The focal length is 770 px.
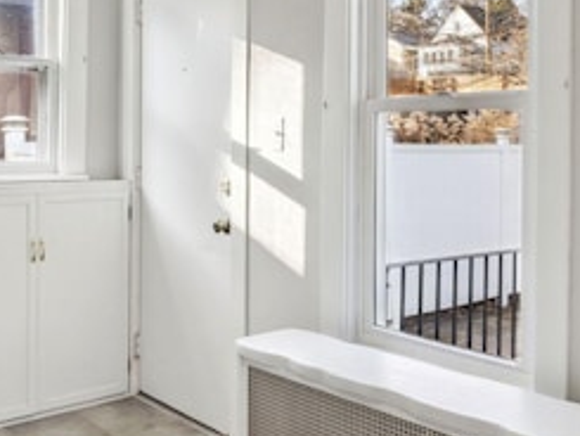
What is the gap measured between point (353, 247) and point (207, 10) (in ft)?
4.55

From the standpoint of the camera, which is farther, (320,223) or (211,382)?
(211,382)

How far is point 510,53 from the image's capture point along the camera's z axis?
221 centimetres

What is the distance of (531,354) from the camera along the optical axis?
7.01 ft

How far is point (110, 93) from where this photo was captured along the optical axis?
13.3 feet

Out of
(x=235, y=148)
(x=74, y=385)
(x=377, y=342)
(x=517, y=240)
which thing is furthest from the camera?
(x=74, y=385)

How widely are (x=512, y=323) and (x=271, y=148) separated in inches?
48.6

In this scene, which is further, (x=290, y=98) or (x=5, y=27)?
(x=5, y=27)

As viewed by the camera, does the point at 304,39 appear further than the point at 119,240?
No

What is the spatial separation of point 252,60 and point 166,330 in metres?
1.44

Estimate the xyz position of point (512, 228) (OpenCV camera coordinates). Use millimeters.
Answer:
(651, 27, 2224)

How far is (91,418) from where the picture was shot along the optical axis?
376cm

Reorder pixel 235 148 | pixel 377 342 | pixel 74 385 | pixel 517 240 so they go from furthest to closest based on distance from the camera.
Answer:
pixel 74 385 → pixel 235 148 → pixel 377 342 → pixel 517 240

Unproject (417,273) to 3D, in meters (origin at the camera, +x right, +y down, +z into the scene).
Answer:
(0.43, 0.18, 2.60)

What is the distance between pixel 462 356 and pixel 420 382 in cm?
31

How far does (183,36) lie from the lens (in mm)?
3598

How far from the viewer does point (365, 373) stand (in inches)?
87.6

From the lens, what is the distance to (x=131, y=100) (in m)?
3.96

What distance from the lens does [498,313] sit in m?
2.31

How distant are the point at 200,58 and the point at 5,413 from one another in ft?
6.03

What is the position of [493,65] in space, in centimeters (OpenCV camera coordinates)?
(62, -46, 226)

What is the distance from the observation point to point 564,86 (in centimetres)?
196

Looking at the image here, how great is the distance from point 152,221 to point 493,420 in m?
2.41
